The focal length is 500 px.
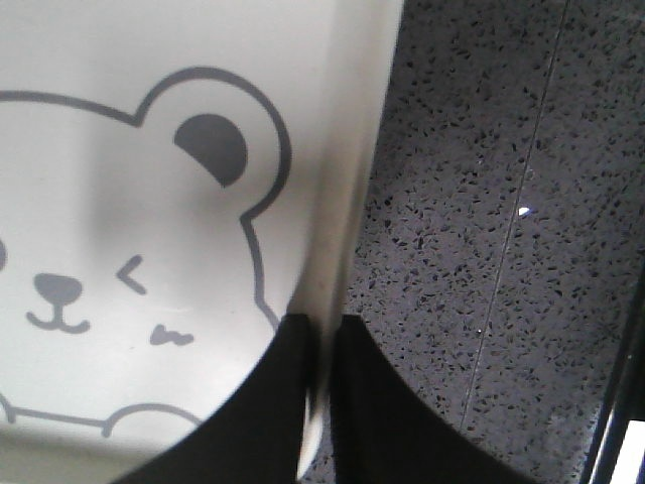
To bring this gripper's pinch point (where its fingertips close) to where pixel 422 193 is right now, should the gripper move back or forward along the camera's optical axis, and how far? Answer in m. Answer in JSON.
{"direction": "forward", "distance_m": 0.071}

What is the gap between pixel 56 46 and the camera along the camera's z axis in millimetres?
116

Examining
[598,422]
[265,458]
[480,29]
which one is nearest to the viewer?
[265,458]

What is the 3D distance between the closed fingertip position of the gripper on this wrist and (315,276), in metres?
0.019

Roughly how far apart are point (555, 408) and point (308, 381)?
0.544 feet

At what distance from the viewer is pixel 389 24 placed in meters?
0.127

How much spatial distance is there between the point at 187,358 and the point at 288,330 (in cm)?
4.4

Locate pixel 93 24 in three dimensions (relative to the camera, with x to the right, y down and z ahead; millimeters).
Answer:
(-53, -46, 115)

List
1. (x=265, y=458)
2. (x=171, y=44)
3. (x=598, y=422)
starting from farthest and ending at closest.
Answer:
(x=598, y=422) > (x=171, y=44) > (x=265, y=458)

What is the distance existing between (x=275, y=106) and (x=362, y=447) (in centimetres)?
8.0

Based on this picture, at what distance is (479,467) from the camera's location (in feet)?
0.203

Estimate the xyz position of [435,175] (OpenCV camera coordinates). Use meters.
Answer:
(0.043, -0.019, 0.190)

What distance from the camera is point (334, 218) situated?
0.126 m

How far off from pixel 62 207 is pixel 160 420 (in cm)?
6.4

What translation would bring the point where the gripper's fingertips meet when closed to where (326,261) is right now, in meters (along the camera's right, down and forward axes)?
(0.001, -0.021, 0.008)

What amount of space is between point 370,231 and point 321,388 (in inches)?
3.58

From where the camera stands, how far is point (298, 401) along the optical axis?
0.081 m

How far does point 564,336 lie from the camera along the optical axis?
0.669 feet

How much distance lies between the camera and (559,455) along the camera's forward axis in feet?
0.698

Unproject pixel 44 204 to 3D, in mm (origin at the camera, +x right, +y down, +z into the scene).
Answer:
(-69, -5, 125)

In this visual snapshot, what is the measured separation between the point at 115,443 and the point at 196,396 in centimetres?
2.8

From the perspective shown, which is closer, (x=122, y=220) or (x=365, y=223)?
(x=122, y=220)

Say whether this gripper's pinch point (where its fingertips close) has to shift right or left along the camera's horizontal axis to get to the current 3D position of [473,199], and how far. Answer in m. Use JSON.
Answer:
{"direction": "right", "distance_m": 0.056}

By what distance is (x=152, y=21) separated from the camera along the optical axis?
0.377 ft

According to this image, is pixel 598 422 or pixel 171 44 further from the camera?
pixel 598 422

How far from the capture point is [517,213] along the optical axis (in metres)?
0.195

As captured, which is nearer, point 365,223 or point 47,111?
point 47,111
